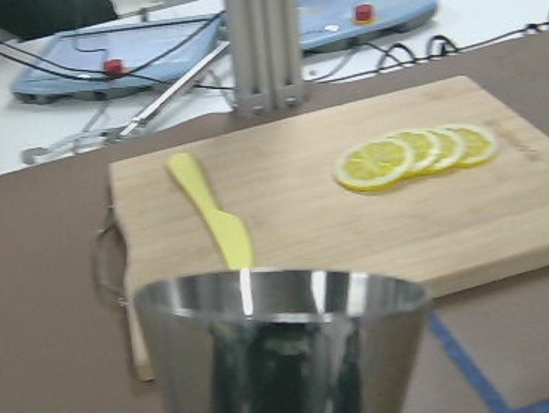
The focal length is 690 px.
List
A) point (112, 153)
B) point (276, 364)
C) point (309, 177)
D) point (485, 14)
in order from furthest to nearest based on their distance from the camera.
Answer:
point (485, 14), point (112, 153), point (309, 177), point (276, 364)

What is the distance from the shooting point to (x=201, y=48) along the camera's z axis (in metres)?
1.006

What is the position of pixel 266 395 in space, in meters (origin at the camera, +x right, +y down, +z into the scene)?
(-0.001, 0.026, 0.096)

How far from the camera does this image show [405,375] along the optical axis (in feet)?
0.358

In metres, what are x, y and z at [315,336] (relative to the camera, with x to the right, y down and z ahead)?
(0.005, 0.017, 0.094)

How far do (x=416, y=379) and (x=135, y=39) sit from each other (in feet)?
2.745

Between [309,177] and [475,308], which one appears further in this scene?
[309,177]

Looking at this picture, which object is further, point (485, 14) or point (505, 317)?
point (485, 14)

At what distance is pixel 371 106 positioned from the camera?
23.96 inches

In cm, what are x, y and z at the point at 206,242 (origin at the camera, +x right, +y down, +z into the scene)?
(-4.7, 2.5, 47.8)

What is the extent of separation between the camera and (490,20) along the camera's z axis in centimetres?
103.2

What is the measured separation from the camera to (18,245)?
1.741 feet

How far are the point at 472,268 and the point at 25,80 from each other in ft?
2.572

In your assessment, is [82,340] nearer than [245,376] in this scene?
No

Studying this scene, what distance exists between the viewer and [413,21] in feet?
3.368

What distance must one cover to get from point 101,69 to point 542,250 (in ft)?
2.395

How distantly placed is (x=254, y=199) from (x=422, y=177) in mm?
123

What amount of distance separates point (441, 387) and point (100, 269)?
0.246m

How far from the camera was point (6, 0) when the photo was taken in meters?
1.382

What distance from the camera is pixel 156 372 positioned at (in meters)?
0.106

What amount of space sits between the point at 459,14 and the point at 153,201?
71.4 cm

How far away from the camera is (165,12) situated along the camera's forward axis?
1.252 m

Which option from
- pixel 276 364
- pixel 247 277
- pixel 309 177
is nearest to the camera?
pixel 276 364
